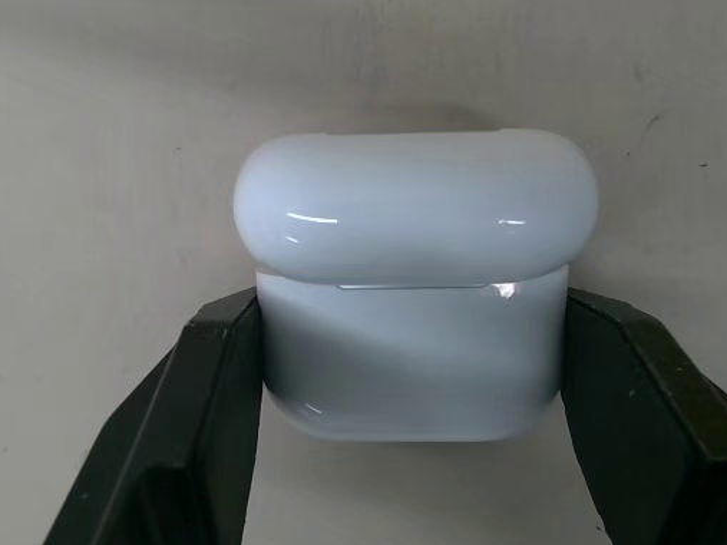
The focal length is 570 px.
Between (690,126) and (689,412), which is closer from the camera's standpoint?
(689,412)

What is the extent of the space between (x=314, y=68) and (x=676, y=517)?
0.083 m

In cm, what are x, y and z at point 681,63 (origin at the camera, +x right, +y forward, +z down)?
(5.2, 9.3, -3.4)

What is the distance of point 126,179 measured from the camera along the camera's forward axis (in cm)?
10.3

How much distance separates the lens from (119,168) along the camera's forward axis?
0.103 m

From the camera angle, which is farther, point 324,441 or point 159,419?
point 324,441

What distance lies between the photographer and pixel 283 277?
0.086 m

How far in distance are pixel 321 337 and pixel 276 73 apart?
0.046 meters

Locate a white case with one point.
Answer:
(412, 290)

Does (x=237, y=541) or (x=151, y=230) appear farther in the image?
(x=151, y=230)

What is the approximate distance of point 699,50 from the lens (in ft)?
0.303

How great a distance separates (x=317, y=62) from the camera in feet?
0.316

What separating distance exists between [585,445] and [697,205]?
0.146ft

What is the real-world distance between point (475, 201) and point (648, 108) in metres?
0.040

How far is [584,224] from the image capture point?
0.079 m

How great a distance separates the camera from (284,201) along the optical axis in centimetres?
7.8

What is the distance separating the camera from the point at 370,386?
8.7cm

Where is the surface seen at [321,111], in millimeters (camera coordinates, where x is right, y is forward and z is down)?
(-7, 96, -27)
